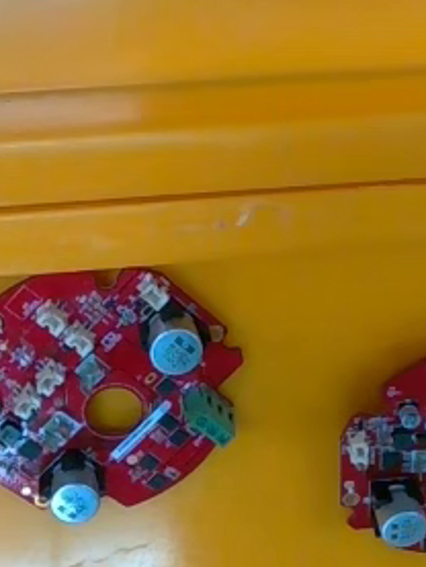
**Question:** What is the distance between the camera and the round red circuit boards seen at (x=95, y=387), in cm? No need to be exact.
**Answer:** Roughly 26 cm.

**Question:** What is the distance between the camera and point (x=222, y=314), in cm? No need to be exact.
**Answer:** Roughly 26 cm.

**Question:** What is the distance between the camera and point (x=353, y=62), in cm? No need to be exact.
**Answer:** Roughly 24 cm.

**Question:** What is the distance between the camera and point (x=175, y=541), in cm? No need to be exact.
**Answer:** Roughly 29 cm.

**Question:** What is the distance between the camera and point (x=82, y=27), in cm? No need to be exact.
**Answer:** Roughly 23 cm.

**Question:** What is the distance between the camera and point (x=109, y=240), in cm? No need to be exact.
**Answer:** Roughly 19 cm.

